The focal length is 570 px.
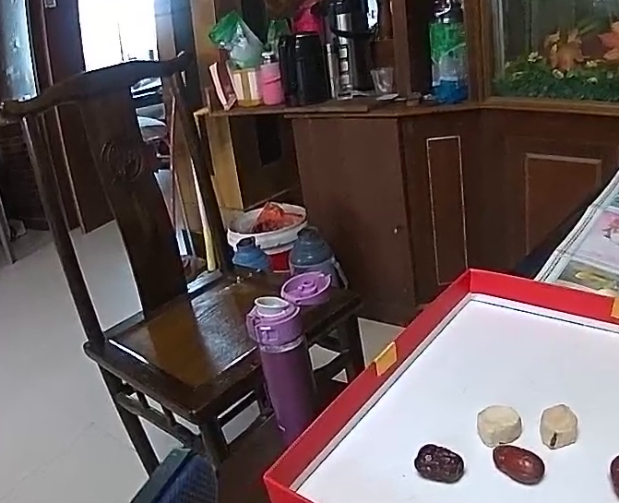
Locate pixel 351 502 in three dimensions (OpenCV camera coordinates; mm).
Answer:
(18, 131, 280)

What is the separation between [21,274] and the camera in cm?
309.1

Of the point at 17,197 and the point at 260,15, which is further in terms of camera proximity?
the point at 17,197

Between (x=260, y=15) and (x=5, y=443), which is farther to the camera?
(x=260, y=15)

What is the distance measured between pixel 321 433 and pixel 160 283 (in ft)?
2.99

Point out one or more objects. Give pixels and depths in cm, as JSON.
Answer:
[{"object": "dark wooden chair", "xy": [166, 309], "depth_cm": 117.9}, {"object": "red-rimmed tray", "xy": [369, 401], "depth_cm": 34.6}]

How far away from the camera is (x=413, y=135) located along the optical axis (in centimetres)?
160.0

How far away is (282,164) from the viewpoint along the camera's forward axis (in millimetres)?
2325

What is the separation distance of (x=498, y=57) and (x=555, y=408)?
146.6cm

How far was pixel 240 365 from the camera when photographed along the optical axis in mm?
931

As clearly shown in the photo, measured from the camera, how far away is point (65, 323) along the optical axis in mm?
2366

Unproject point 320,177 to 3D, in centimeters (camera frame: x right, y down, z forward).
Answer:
(3.2, -23.9, 185.4)

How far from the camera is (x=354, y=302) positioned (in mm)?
1101

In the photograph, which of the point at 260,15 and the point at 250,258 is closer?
the point at 250,258

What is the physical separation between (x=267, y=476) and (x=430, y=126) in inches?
57.09

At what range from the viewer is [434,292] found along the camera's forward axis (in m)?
1.79

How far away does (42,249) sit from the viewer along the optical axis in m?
3.41

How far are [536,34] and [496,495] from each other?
4.962 ft
